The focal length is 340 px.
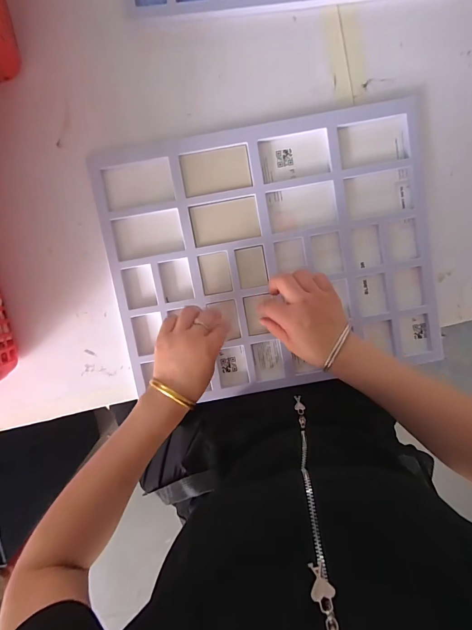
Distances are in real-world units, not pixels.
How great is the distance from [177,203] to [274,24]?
9.96 inches

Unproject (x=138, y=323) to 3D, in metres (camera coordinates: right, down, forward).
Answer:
(-0.135, 0.012, 0.471)

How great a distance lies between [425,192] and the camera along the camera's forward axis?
0.45 meters

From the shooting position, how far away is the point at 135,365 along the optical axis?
471 mm

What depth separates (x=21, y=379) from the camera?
1.582 feet

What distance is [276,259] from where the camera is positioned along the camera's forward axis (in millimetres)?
460

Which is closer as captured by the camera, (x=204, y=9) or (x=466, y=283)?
(x=204, y=9)

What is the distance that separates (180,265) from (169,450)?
0.28m

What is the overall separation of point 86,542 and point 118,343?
232 millimetres

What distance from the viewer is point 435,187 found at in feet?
1.50

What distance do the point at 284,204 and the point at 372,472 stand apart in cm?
33.7

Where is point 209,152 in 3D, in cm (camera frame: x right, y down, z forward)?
(-3.5, -21.2, 44.3)

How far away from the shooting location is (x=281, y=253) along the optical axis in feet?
1.51

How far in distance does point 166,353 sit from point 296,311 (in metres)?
0.16

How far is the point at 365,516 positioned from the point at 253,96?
506mm

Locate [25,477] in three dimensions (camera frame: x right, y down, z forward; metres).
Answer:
(-0.459, 0.355, 0.742)

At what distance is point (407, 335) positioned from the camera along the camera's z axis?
18.97 inches

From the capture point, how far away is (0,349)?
43.3 cm

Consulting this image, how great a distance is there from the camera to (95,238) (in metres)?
0.45
